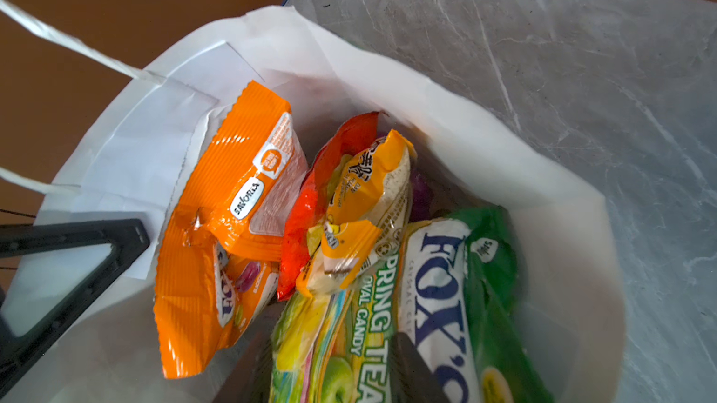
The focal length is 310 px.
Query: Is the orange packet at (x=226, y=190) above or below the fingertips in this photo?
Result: above
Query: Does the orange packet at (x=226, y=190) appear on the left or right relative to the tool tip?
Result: left
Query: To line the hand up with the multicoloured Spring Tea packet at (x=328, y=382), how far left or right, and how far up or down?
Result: left 0.001 metres, then down 0.038 metres
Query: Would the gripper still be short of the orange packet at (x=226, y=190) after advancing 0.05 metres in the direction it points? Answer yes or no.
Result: yes
